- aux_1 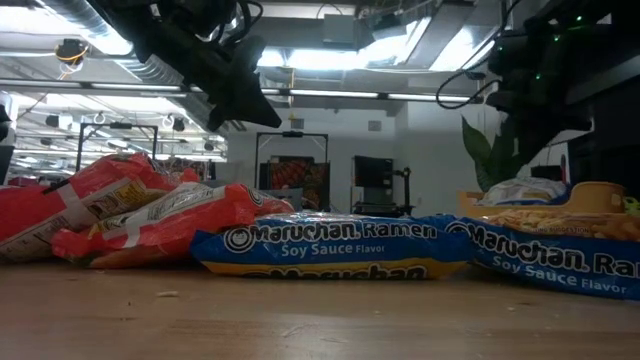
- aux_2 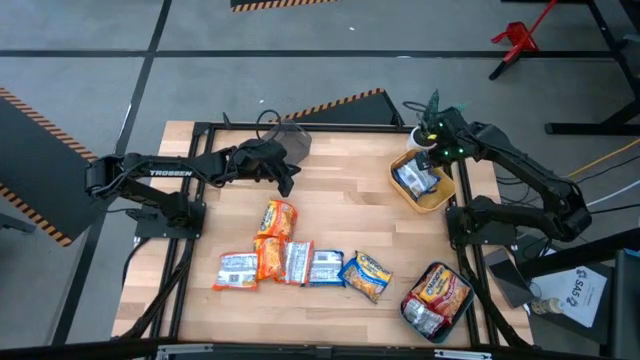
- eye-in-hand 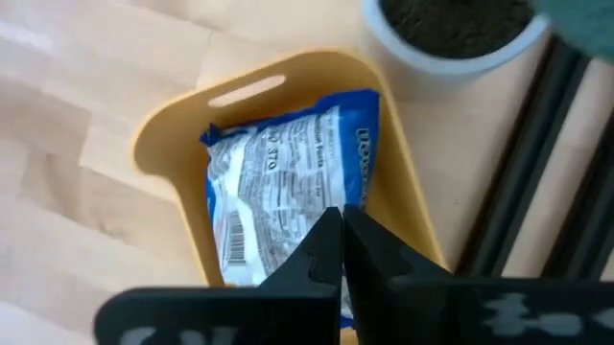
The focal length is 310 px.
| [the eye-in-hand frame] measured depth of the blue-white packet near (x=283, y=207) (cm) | 15.8 |
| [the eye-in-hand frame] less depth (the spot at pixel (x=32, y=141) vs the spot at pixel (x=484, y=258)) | spot at pixel (x=484, y=258) |
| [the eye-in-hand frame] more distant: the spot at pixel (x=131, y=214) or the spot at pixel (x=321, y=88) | spot at pixel (x=131, y=214) |
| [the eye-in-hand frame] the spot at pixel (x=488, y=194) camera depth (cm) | 21.8 |
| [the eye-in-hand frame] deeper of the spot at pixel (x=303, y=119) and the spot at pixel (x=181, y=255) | spot at pixel (x=181, y=255) |
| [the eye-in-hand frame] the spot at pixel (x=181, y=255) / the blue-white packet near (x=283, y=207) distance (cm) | 13.7 |
